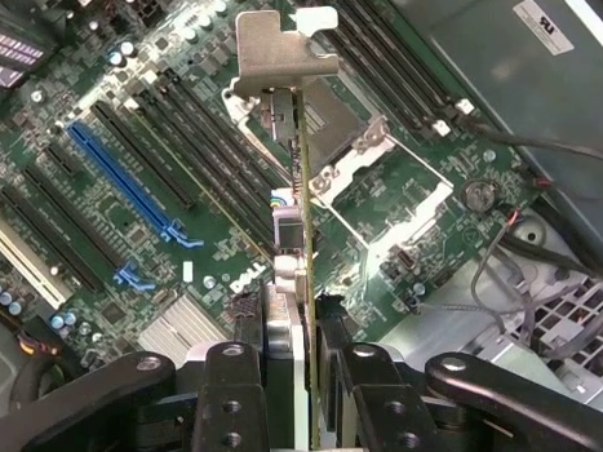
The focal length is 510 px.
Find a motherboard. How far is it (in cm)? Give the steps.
Location: (114, 194)
Endpoints: (69, 20), (383, 334)
Size in pixels = sqrt((383 - 69)^2 + (334 - 20)^2) = 444 px
Actual size ≈ 29.1 cm
Depth = focal length * actual size / size in pixels = 510 * 29.1 / 444 = 33.4 cm
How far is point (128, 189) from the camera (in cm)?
32.7
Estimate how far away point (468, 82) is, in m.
0.33
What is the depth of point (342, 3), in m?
0.33
